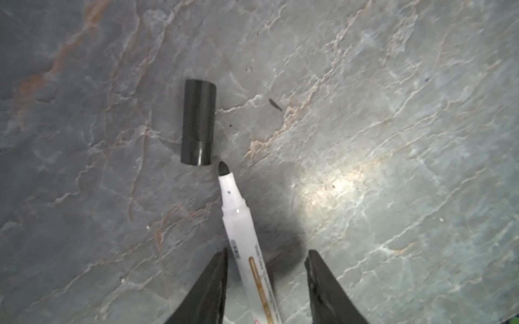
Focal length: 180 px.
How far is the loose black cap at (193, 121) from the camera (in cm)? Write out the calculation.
Real size ≈ 1.3 cm
Edge pixels: (182, 121), (214, 123)
Size in pixels = √((214 - 182)² + (123 - 121)²) = 32 px
Distance from the camera = focal length · real size / size in pixels = 180 · 1.3 / 32 = 7.3 cm
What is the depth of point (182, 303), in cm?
6.4
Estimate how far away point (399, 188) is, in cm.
10.0
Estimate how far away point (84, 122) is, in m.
0.087
